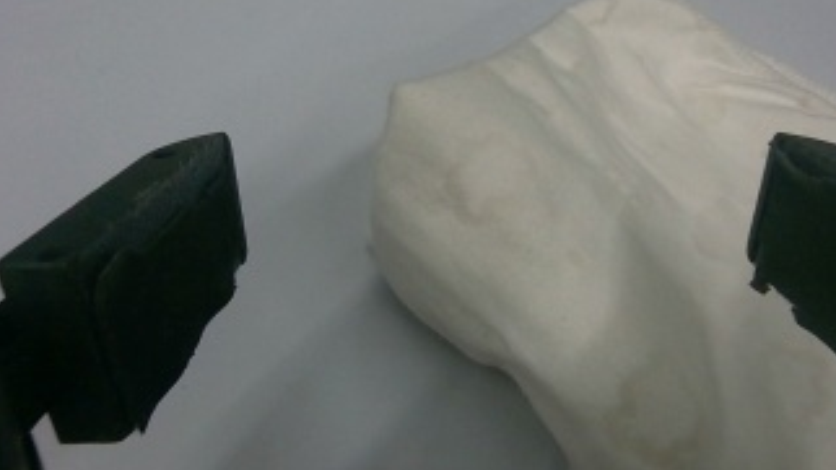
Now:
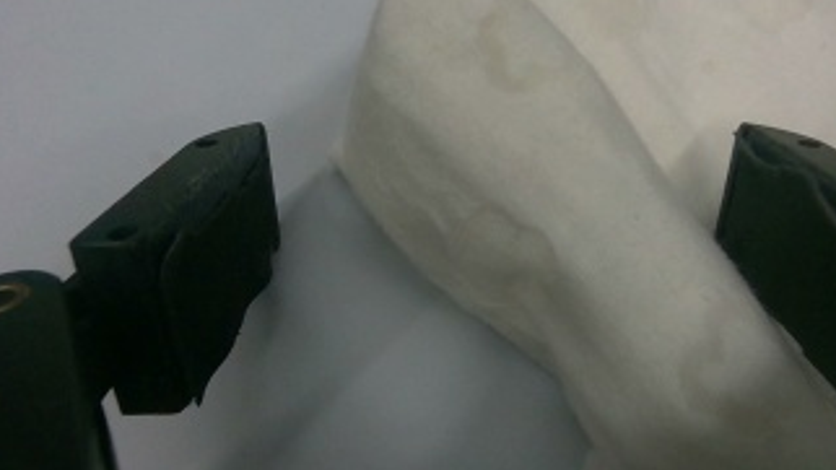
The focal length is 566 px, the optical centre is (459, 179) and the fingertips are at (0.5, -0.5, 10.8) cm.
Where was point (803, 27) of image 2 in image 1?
[721, 127]
